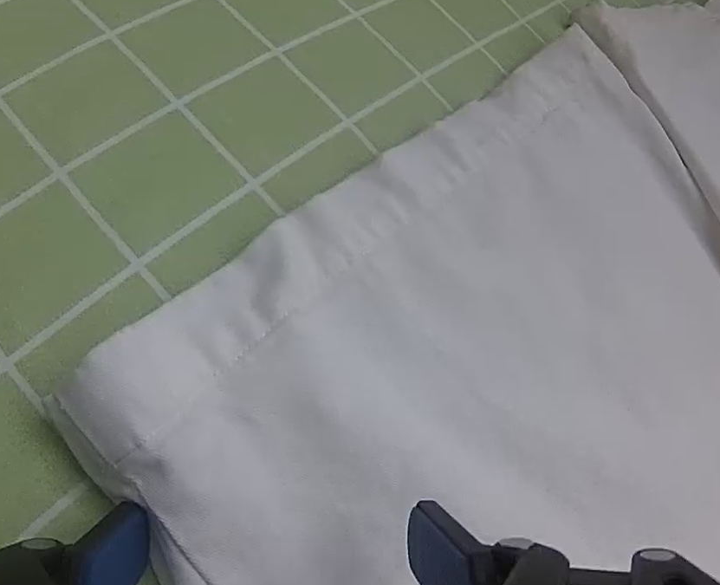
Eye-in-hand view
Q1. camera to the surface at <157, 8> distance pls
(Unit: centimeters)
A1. 21.3cm.

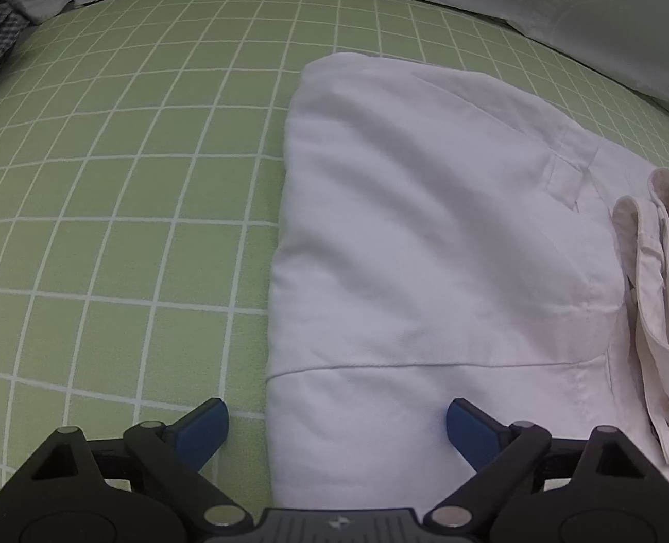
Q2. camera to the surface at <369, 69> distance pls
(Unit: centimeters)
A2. 18.5cm.

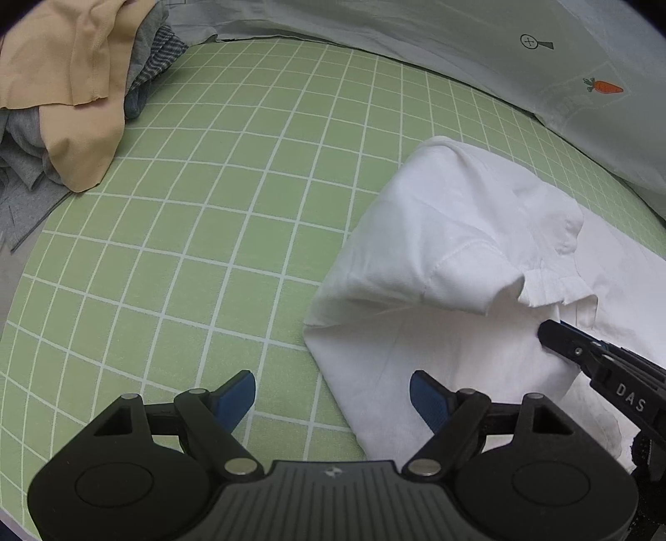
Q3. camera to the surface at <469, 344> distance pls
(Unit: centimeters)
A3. 17.2cm.

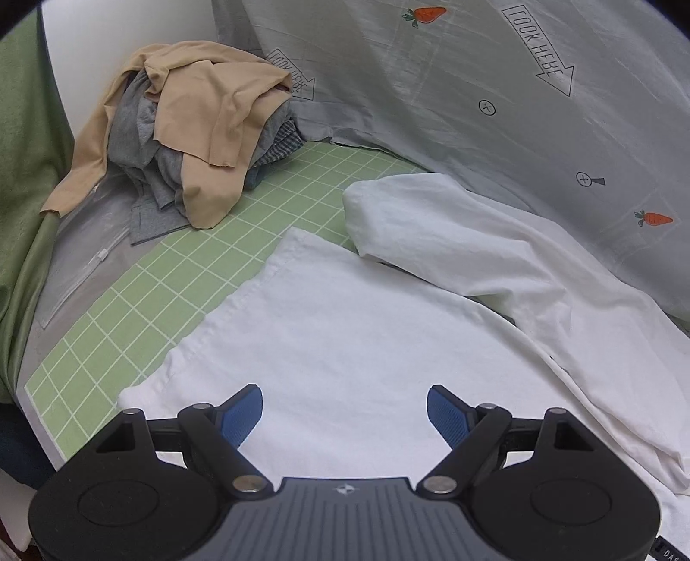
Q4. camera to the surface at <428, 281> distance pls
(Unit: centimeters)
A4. 35.6cm.

